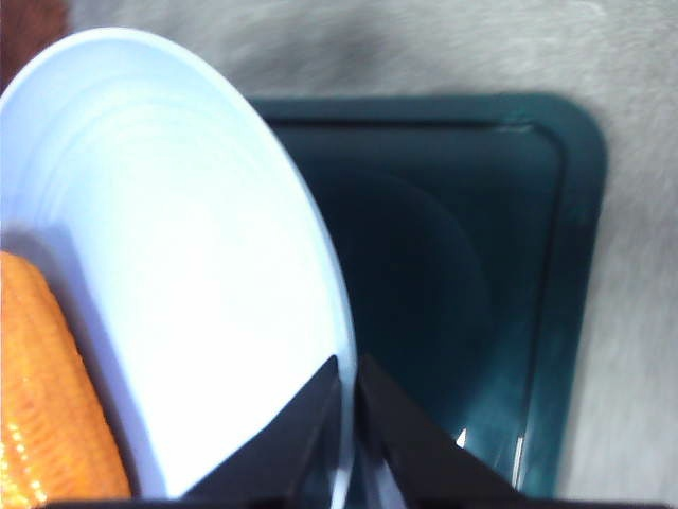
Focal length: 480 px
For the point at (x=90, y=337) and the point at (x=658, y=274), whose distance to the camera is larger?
point at (x=90, y=337)
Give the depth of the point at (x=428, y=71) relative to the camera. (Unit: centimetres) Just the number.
19.0
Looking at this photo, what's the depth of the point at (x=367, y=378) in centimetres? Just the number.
10.4
